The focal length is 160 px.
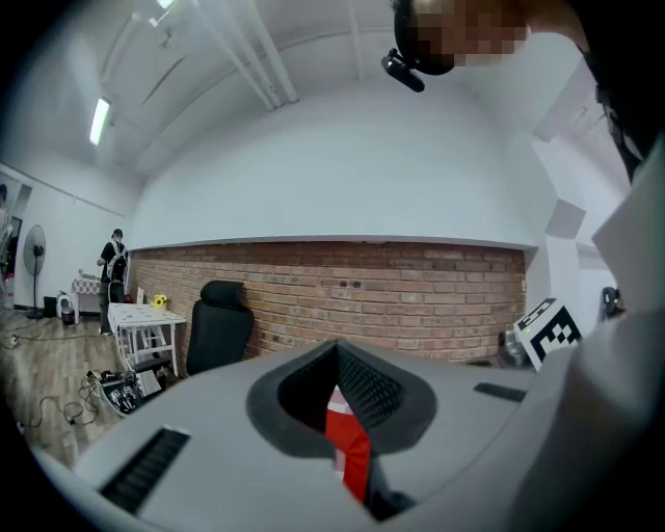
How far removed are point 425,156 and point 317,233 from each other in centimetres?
73.0

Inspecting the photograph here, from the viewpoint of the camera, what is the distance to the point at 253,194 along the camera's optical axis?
0.881 metres

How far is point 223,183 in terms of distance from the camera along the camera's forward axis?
0.980m

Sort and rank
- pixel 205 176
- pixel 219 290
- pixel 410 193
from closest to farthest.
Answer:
pixel 410 193 → pixel 219 290 → pixel 205 176

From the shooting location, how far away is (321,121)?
2.846ft

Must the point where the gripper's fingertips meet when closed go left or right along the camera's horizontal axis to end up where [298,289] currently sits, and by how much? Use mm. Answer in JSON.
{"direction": "left", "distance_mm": 208}

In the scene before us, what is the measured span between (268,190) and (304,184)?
0.240 m

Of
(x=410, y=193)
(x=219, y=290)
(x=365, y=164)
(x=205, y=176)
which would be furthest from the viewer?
(x=205, y=176)

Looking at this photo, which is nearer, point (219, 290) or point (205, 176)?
point (219, 290)

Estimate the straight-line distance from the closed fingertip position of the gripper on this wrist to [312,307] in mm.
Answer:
757

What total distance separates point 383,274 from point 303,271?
0.437 m

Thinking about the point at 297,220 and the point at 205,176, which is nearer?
the point at 297,220

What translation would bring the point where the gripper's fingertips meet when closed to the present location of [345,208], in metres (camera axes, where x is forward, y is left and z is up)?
(0.621, -0.047, 0.332)

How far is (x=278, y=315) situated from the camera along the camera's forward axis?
2.853 feet

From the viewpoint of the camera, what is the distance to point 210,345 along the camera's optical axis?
0.744 metres

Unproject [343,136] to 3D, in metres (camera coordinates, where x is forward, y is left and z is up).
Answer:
(0.803, -0.057, 0.796)

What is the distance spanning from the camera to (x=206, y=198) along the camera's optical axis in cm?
100.9

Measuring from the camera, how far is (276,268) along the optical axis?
3.009ft

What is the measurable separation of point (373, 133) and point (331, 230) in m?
0.678

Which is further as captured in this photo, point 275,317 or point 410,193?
point 275,317

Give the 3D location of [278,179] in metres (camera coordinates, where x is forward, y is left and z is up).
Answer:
(0.851, 0.334, 0.526)

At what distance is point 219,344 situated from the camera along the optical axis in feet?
2.446

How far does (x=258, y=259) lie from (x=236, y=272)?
0.682 ft

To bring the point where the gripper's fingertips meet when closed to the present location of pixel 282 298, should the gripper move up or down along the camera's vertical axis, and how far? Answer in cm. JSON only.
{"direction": "down", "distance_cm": 13.9}

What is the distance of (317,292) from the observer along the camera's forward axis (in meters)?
0.843

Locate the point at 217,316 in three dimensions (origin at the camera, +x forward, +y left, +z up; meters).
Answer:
(0.816, 0.720, -0.313)

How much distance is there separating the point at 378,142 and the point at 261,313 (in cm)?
123.4
